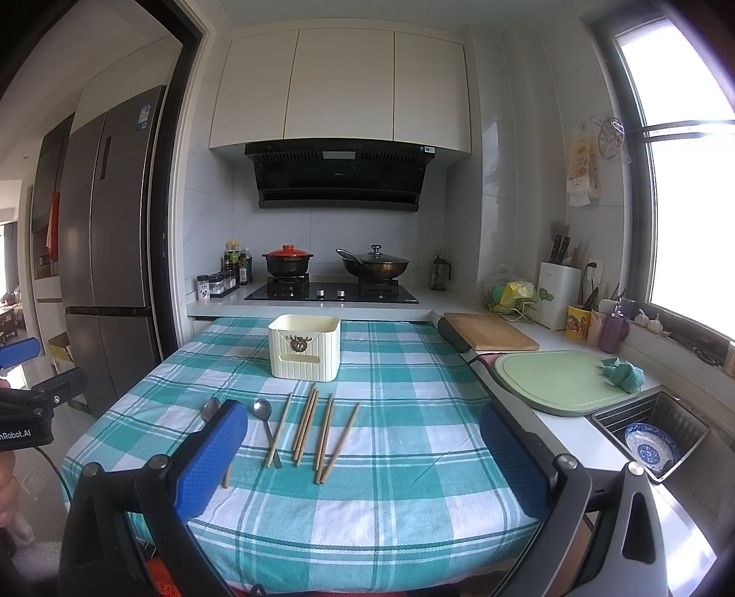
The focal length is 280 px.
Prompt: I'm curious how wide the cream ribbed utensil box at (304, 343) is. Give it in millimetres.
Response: roughly 170 millimetres

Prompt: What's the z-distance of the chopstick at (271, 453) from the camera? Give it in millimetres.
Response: Maybe 406 millimetres.

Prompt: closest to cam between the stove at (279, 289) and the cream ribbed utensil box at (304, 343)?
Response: The nearer one is the cream ribbed utensil box.

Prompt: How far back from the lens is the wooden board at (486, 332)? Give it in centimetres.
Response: The wooden board at (486, 332) sits about 80.7 centimetres away.

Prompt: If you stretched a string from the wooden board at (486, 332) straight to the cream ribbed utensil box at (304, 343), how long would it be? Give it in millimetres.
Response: Estimated: 540 millimetres.

